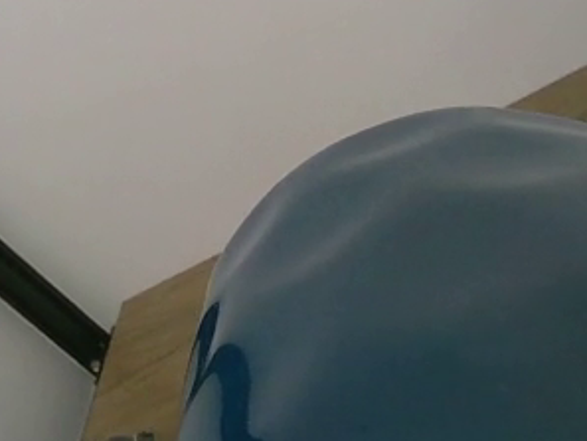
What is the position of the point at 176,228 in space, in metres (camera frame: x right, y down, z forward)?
(-0.101, 0.006, 0.660)

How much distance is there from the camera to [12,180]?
0.633 metres

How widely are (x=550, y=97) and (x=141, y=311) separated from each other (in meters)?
0.378

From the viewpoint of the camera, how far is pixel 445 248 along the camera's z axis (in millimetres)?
73

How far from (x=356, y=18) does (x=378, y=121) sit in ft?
0.277

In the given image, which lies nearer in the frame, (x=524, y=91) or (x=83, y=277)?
(x=524, y=91)

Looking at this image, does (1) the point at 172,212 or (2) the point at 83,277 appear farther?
(2) the point at 83,277

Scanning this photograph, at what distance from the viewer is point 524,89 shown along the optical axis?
56.4cm

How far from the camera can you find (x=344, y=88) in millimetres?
568

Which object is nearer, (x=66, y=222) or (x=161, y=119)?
(x=161, y=119)

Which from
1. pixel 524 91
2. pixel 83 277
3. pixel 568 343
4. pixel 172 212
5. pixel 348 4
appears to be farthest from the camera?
pixel 83 277

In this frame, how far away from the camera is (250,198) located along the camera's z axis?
637 mm

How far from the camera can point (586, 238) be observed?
7.2 cm

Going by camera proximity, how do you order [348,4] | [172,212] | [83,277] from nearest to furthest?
1. [348,4]
2. [172,212]
3. [83,277]

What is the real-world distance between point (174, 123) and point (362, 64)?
0.148m

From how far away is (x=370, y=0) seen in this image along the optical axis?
52.4 cm

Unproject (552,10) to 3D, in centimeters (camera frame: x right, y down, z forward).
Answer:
(16.7, -13.7, 52.7)

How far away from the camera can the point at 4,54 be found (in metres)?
0.554

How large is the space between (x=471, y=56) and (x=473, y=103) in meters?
0.038

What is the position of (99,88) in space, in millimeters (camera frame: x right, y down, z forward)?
(-147, -101, 572)

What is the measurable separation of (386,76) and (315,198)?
478 mm

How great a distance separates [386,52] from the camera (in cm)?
54.8
